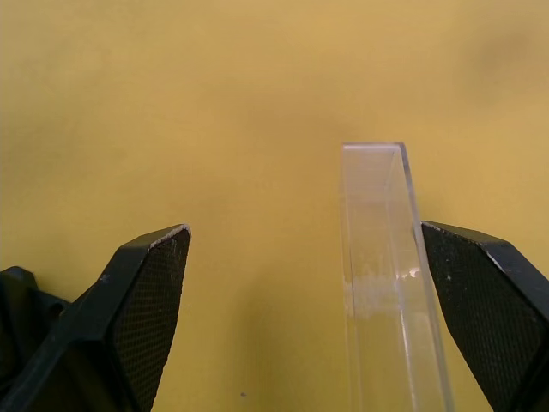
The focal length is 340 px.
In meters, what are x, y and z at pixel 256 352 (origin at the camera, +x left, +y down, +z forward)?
(0.006, 0.047, 0.107)

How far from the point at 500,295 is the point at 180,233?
0.08 meters

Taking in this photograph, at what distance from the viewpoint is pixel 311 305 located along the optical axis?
0.375 feet

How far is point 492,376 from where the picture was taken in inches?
2.69

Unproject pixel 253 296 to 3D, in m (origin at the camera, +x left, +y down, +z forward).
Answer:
(0.008, 0.032, 0.116)

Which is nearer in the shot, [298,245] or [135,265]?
[135,265]

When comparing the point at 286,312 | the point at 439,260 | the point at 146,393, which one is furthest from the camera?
the point at 286,312

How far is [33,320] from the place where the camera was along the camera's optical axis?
109 mm

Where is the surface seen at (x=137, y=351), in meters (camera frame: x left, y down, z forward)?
(0.027, 0.028, 0.064)

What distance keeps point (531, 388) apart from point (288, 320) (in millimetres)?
67

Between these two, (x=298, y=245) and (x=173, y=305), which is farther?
(x=298, y=245)

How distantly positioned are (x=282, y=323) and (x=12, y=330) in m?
0.08

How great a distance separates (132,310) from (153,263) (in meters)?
0.01

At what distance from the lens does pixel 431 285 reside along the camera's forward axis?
0.335 ft

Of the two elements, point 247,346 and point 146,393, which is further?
point 247,346

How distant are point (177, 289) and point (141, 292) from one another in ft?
0.07

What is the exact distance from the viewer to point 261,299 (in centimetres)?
11.5

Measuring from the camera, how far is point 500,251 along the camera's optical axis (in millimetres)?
71

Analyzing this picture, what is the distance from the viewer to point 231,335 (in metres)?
0.11

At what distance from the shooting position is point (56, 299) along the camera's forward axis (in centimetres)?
11.4

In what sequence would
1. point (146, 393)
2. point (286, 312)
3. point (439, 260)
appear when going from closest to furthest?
point (146, 393)
point (439, 260)
point (286, 312)

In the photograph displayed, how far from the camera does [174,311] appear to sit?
3.40 inches

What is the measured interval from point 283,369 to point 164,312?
4.7 cm
